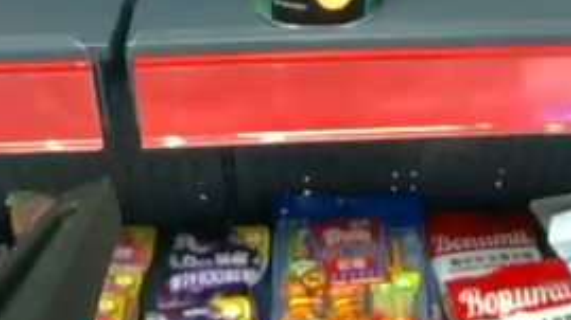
The surface at (202, 219) or the surface at (49, 289): which one is farther away from the camera?
The surface at (202, 219), it's more distant.

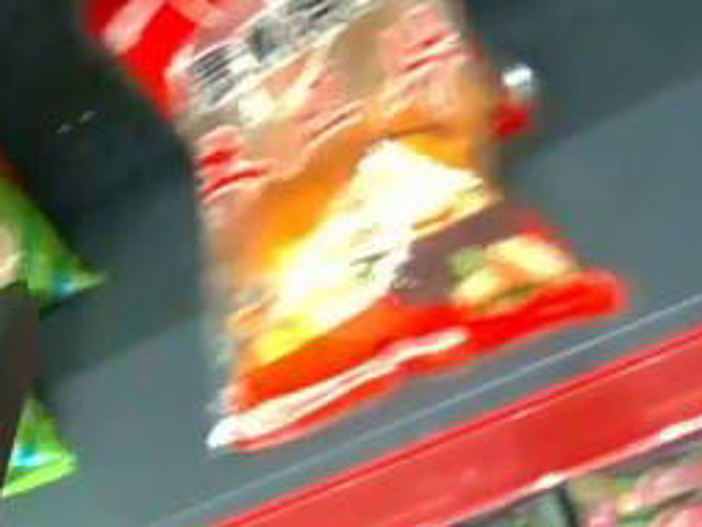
The surface at (631, 6) or the surface at (467, 342): which one is farther away from the camera?
The surface at (631, 6), it's more distant.

